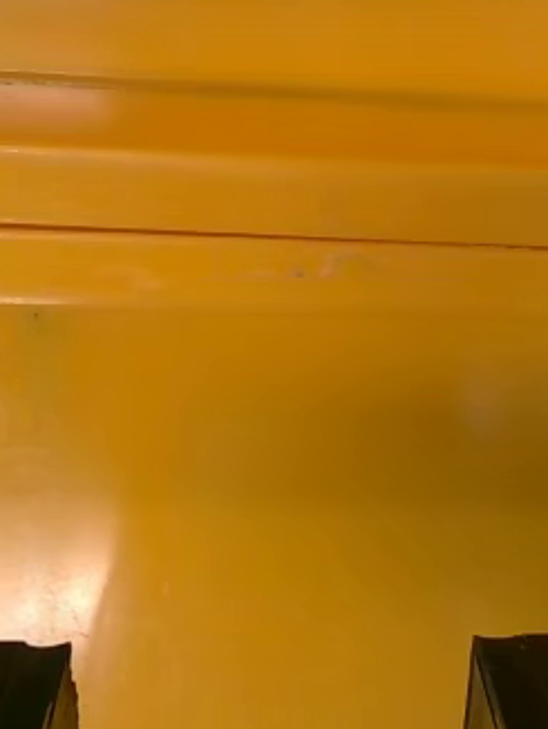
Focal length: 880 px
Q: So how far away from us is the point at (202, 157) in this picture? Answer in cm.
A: Roughly 15.6 centimetres.
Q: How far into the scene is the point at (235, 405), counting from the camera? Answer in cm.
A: Roughly 24.8 centimetres.
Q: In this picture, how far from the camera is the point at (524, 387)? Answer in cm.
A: Roughly 25.0 centimetres.
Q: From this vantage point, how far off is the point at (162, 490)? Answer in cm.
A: Roughly 25.8 centimetres.
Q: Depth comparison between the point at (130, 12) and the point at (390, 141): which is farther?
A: The point at (130, 12).
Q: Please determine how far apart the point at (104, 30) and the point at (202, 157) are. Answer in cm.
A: Roughly 7.1 centimetres.
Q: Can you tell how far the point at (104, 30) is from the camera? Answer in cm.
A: Roughly 20.4 centimetres.
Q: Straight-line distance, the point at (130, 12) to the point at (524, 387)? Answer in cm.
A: Roughly 14.7 centimetres.
